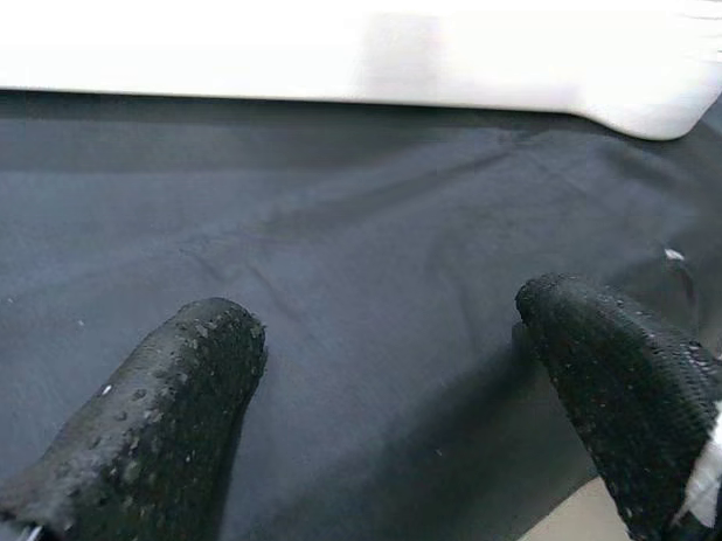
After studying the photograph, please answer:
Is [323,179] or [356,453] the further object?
[323,179]

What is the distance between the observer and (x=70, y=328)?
0.102 metres

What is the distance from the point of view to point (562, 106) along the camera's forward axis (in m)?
0.187

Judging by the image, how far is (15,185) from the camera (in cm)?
13.2

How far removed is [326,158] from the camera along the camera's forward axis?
0.157m

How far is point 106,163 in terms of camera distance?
143 millimetres

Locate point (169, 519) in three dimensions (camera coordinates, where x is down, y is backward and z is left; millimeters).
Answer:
(33, -64, 26)

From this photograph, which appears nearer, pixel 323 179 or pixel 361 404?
pixel 361 404

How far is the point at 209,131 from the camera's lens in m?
0.159

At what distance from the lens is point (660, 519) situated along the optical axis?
63 mm

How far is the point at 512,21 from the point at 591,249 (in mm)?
80

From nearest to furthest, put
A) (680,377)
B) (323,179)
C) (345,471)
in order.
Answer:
1. (680,377)
2. (345,471)
3. (323,179)

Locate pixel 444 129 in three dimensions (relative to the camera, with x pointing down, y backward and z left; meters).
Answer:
(-0.053, -0.177, -0.031)

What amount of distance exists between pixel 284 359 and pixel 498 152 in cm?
11.3

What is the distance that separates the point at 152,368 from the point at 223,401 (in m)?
0.019

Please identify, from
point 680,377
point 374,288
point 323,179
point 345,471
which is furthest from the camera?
point 323,179

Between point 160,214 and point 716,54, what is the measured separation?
0.643 ft

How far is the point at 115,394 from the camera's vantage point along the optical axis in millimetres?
63

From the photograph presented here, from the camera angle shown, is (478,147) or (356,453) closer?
(356,453)

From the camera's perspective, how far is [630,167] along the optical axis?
175mm

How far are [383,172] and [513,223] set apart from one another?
4.4 cm

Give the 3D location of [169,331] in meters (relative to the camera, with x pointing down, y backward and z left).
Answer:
(0.010, -0.077, 0.031)

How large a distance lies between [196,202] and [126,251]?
0.025m
